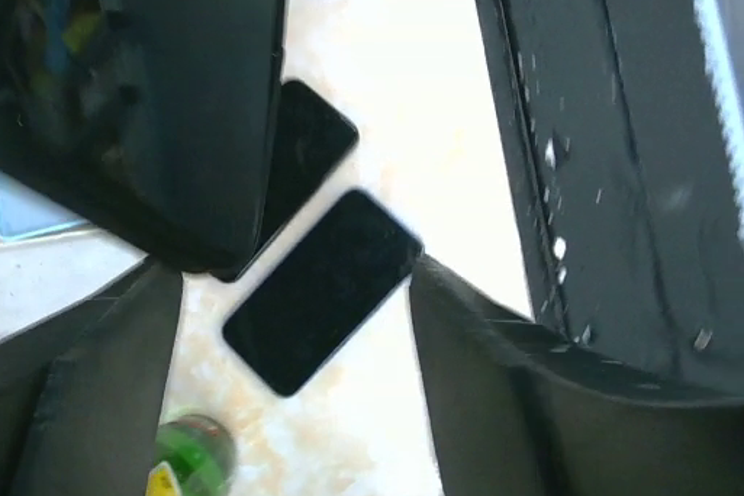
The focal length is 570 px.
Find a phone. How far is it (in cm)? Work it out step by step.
Position in the image: (357, 254)
Opposite edges: (251, 368), (392, 216)
Size in the image = sqrt((392 - 251)**2 + (368 - 216)**2) = 207 px
Physical size ~ 14.5 cm
Distance from the camera = focal length * physical size / size in the image = 570 * 14.5 / 207 = 39.9 cm
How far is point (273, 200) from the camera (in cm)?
40.4
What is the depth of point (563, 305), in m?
0.37
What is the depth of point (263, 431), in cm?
39.9
